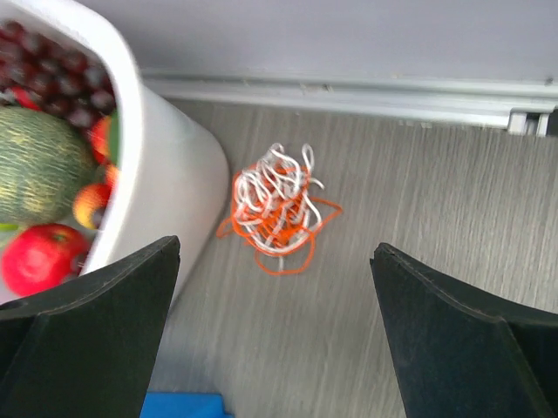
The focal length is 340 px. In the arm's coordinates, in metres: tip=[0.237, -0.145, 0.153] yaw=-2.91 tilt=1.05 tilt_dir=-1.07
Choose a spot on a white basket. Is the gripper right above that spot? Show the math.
White basket: pixel (173, 178)
Where the gripper would land: (351, 249)
Offset right in the picture ≈ -0.091 m
Offset up in the picture ≈ 0.045 m
Picture right, in the arm's axes = (cos(yaw), sin(yaw)) = (cos(-2.91), sin(-2.91)) = (-0.973, -0.230)
Picture up, in the arm's axes = (-sin(yaw), cos(yaw)) = (0.230, -0.973)
Move = offset right × picture right + offset up × picture up = -0.091 × (-0.973, -0.230) + 0.045 × (0.230, -0.973) = (0.099, -0.023) m
Target = tip + move = (0.237, -0.145) + (0.099, -0.023) = (0.336, -0.168) m
Distance to move = √(0.099² + (-0.023)²) = 0.102 m
Lined up (within 0.02 m)? 0.102 ≥ 0.02, so no
